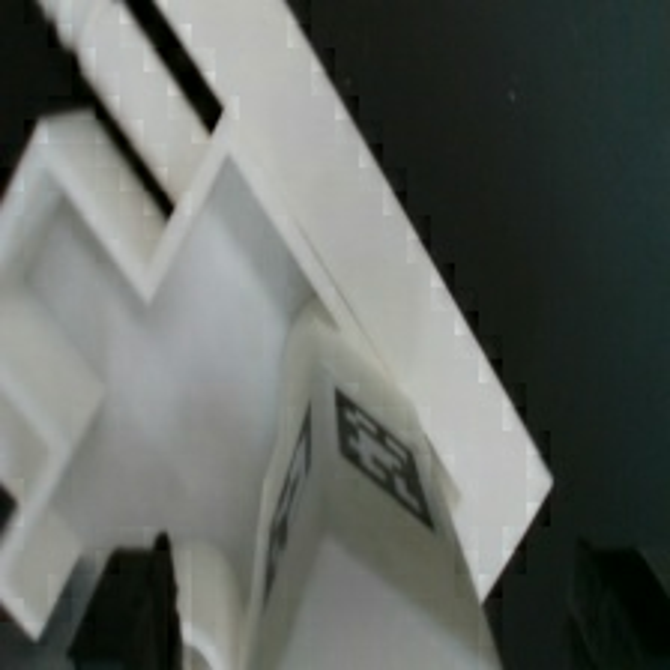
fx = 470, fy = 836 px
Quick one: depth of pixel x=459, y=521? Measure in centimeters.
14.0

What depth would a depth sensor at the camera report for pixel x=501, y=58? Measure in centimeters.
14.8

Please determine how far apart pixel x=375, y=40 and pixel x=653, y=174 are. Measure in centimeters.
9.8

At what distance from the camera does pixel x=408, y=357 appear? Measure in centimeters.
13.0

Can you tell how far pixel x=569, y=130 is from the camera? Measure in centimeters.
15.4

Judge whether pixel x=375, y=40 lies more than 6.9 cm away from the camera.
Yes.

